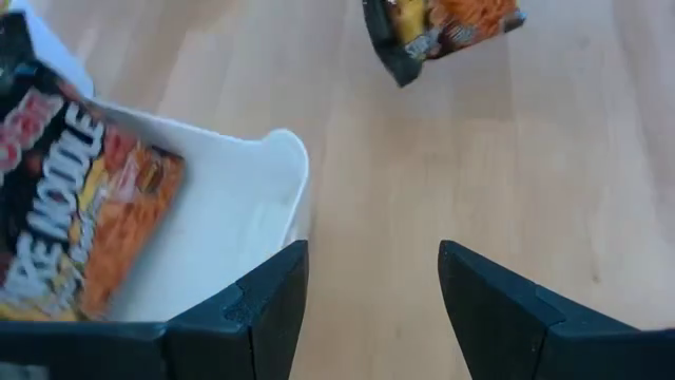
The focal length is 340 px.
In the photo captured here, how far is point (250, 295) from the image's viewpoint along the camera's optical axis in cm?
6.9

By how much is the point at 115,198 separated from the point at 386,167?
18.0 cm

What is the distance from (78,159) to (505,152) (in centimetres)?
28.3

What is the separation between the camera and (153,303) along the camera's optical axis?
0.222 m

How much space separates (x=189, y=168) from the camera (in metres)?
0.253

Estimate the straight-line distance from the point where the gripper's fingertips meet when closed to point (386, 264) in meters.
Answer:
0.124

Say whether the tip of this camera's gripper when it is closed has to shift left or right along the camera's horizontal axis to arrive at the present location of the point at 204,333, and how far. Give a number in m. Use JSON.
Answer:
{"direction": "left", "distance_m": 0.028}

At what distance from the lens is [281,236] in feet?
0.747

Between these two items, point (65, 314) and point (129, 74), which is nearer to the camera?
point (65, 314)

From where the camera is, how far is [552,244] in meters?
0.231

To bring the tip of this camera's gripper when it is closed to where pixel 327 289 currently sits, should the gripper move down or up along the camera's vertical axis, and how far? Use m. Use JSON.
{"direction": "down", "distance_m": 0.044}

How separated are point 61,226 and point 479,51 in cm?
32.3

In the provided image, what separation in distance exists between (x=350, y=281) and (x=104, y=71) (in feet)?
0.898

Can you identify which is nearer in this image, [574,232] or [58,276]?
[58,276]

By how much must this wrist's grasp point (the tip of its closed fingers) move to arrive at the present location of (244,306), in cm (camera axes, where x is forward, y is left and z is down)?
(-4.5, 2.8, 0.2)

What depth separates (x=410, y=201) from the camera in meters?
0.244

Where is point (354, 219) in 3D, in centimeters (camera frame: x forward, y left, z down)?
(24.0, -1.0, 1.8)

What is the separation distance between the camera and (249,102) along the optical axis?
27.6cm

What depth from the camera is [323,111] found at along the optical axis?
0.272 metres

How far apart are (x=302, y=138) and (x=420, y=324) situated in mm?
156

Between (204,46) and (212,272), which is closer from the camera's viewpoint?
(212,272)

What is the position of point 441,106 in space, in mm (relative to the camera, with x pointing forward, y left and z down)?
(272, -80, -70)

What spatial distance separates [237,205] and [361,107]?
12.2 cm

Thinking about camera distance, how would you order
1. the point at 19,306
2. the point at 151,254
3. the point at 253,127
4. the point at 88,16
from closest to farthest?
1. the point at 19,306
2. the point at 151,254
3. the point at 253,127
4. the point at 88,16

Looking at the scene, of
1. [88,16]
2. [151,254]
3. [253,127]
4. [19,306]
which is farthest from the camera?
[88,16]

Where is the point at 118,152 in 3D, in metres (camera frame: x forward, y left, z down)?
(0.212, 0.139, -0.026)

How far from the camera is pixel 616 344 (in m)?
0.045
